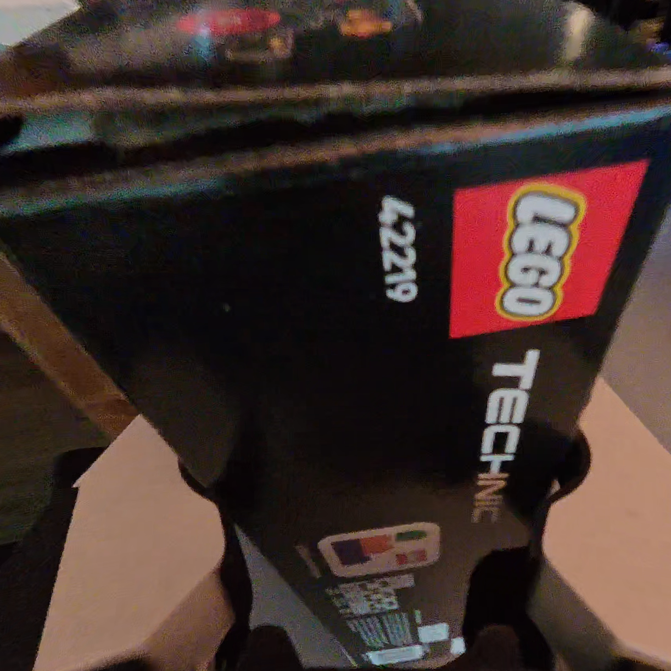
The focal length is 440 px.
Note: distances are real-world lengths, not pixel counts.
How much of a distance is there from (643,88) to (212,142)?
4.1 centimetres

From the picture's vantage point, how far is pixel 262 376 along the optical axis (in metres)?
0.06

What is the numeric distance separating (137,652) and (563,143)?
7.8 centimetres

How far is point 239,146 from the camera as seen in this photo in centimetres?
4.8

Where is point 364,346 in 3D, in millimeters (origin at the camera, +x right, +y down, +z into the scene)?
(4, 2, 60)

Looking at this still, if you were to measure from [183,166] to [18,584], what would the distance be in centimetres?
6.5

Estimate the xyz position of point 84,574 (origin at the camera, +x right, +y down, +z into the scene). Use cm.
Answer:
(-3.8, 3.7, 6.8)

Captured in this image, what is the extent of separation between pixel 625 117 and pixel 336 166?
0.03m

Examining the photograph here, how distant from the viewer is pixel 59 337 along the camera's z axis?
67.5 cm

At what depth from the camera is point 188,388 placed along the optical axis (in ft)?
0.21

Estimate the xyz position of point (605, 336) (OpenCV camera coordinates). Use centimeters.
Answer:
(3.9, 0.0, 6.0)

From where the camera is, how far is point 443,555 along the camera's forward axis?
100mm

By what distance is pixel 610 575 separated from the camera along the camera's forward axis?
58 mm

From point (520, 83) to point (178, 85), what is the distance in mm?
35

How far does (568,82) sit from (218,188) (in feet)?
0.11

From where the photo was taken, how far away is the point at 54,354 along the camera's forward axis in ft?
2.27

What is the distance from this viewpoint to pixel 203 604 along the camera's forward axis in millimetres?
63

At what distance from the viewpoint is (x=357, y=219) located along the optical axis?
49mm
